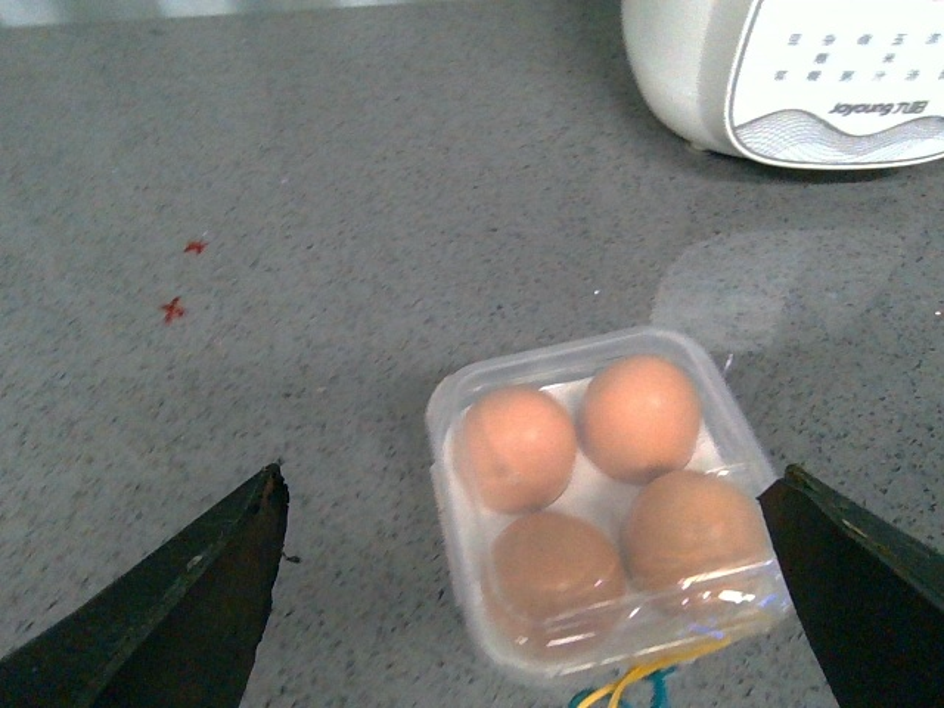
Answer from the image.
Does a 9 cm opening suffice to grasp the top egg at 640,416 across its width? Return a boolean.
true

